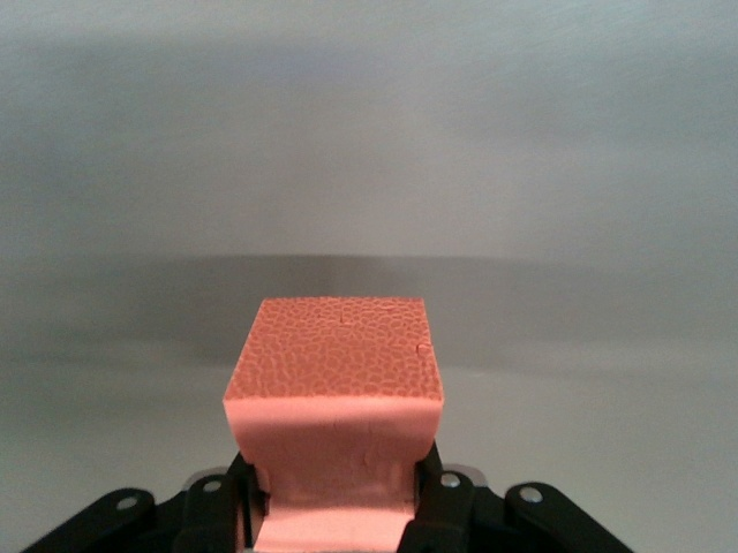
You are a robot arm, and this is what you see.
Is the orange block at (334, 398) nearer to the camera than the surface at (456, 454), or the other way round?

the orange block at (334, 398)

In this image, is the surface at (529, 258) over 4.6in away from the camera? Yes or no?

yes

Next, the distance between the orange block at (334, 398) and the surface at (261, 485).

1.5in

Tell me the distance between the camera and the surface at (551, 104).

7.5in

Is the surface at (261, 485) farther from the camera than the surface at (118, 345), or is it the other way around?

the surface at (118, 345)

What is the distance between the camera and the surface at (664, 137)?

7.8in

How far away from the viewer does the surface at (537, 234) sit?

8.6in

